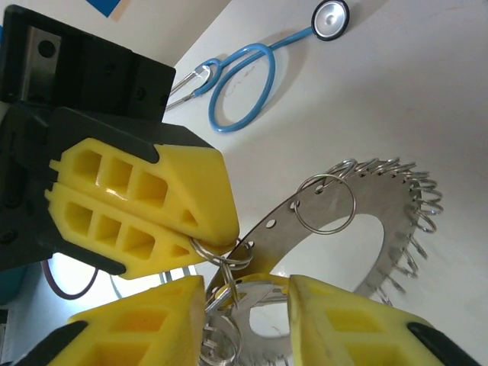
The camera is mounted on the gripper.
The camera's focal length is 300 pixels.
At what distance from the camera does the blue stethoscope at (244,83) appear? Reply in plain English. It's roughly 42.5 cm from the lens.
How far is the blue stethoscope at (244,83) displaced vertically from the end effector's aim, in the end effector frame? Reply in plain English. Nudge it 0.7 cm up.
